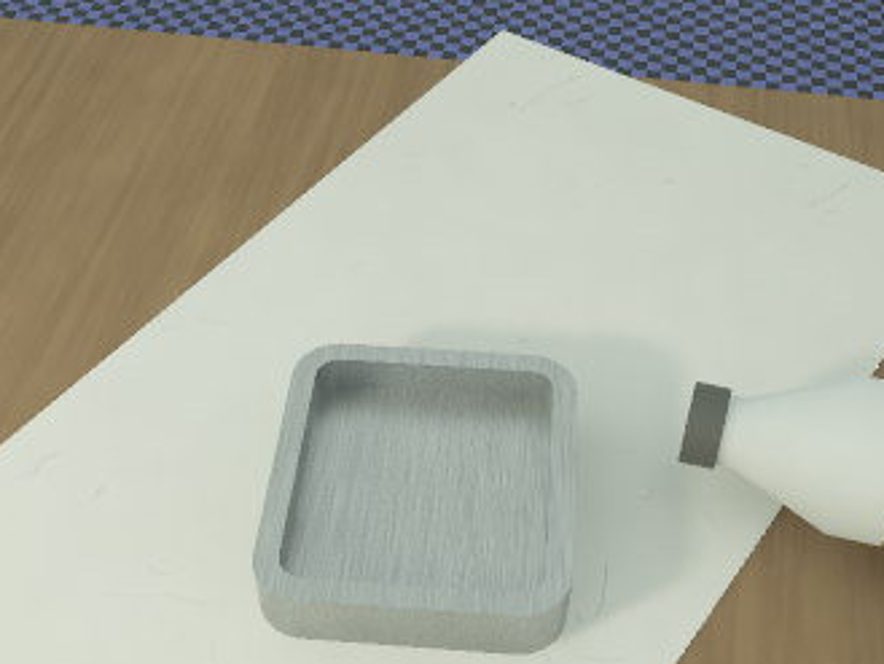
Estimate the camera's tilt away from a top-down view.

46°

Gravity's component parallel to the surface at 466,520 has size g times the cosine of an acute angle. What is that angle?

90°

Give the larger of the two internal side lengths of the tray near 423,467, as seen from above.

103 millimeters

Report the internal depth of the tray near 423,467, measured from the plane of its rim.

15 millimeters

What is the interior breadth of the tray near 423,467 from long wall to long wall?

90 millimeters

